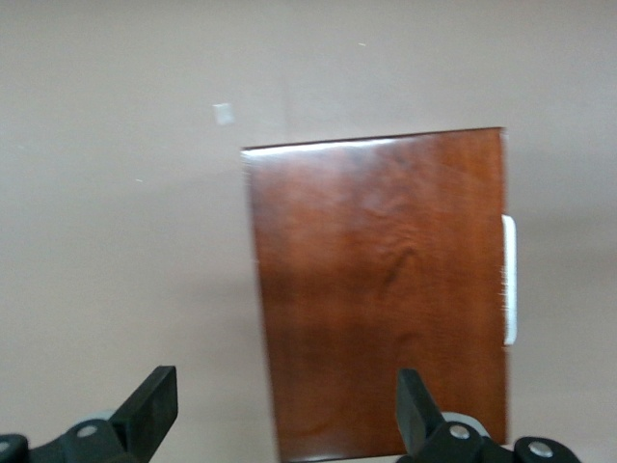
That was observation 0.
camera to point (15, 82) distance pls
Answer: around 55.0 cm
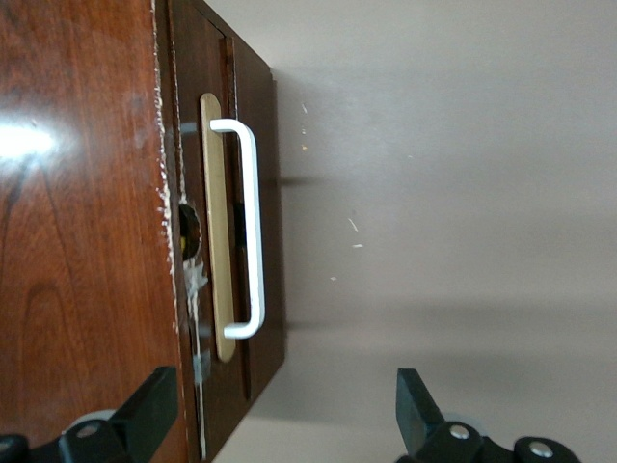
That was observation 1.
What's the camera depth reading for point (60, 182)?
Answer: around 24.9 cm
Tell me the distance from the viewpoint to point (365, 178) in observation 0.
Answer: around 36.8 cm
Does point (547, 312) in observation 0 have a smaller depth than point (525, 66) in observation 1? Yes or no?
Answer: no
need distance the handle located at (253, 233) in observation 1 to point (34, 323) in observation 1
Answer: around 17.0 cm
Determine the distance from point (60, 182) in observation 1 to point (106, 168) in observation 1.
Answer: around 3.9 cm
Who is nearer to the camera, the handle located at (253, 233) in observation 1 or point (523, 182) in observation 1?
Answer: the handle located at (253, 233) in observation 1
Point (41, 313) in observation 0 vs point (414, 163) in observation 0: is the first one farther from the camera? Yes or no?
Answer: yes
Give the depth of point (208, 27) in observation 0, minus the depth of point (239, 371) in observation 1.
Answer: 23.2 cm
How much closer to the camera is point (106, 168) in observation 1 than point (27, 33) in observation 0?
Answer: 30.2 cm
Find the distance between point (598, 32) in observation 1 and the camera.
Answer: around 34.8 cm
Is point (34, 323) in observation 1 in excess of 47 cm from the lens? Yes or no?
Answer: no
